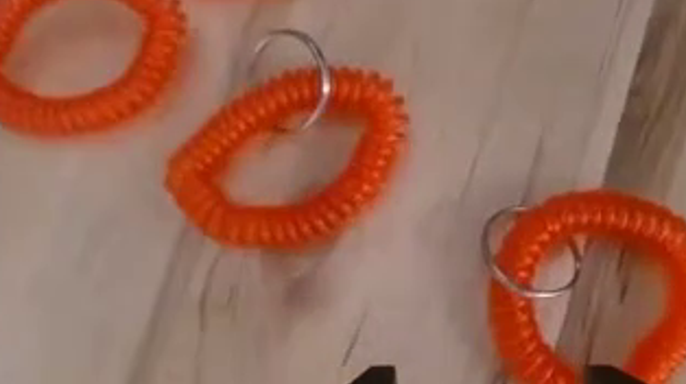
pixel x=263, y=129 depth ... 0.18 m
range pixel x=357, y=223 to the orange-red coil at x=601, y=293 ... 0.06 m
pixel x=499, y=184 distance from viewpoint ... 0.17 m
